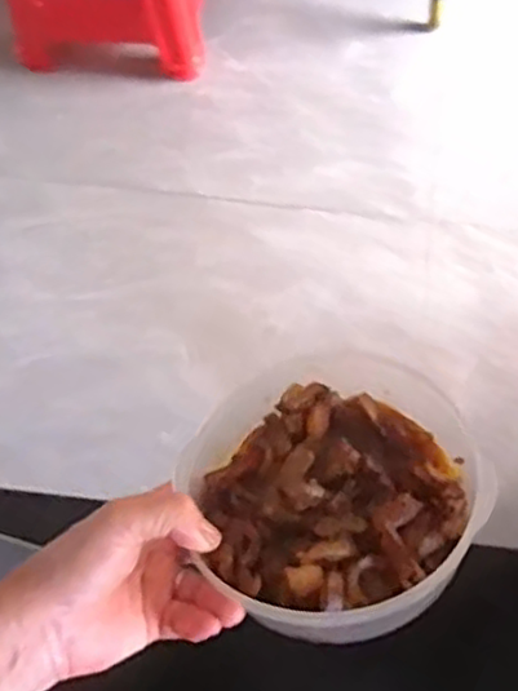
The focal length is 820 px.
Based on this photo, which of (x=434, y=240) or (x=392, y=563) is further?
(x=434, y=240)

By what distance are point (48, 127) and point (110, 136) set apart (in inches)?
5.17

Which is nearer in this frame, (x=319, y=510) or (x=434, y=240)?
(x=319, y=510)

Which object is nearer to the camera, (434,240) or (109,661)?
(109,661)

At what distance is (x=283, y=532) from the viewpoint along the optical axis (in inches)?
18.37

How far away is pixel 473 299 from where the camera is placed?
146.5 cm

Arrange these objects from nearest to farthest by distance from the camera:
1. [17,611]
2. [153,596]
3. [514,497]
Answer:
[17,611] → [153,596] → [514,497]

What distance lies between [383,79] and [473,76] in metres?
0.198

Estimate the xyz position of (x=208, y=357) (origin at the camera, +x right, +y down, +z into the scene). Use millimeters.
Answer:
(-94, 21, 1558)

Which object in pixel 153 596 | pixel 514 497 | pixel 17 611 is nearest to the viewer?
pixel 17 611

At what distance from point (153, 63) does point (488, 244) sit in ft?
2.734

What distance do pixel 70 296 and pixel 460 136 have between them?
864mm

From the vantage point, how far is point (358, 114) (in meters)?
1.655

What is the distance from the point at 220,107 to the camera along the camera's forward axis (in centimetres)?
170.2

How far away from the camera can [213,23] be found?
1.855 metres

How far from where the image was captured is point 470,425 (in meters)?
1.477

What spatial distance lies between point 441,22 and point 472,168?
1.153 feet

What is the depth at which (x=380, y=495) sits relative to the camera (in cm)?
47.2

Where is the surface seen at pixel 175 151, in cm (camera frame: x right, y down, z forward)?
(-17.2, -39.9, 168.3)

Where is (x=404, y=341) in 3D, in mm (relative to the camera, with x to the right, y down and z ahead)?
(270, -8, 1506)

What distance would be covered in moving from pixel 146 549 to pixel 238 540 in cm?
5.2

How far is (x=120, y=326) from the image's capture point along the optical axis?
61.80 inches

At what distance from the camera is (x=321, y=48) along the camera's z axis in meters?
1.805
